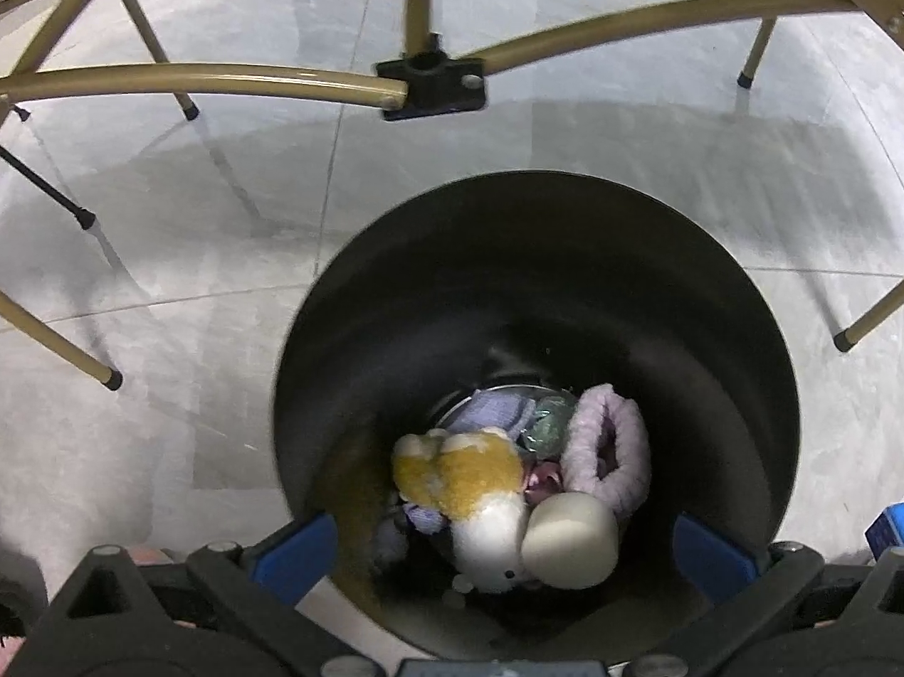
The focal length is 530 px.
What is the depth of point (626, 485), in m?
0.33
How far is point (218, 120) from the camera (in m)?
0.60
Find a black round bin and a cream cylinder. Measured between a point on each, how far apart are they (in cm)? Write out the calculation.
Black round bin: at (759, 352), depth ~ 22.1 cm
Cream cylinder: at (570, 540), depth ~ 31.5 cm
Difference in the image plane ~ 13.3 cm
Depth difference = 31.5 - 22.1 = 9.4 cm
Straight-line distance = sqrt(difference in the image plane**2 + depth difference**2) = sqrt(13.3**2 + 9.4**2) = 16.3 cm
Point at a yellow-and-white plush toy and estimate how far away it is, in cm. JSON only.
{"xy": [470, 480], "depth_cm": 33.1}
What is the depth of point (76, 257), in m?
0.54
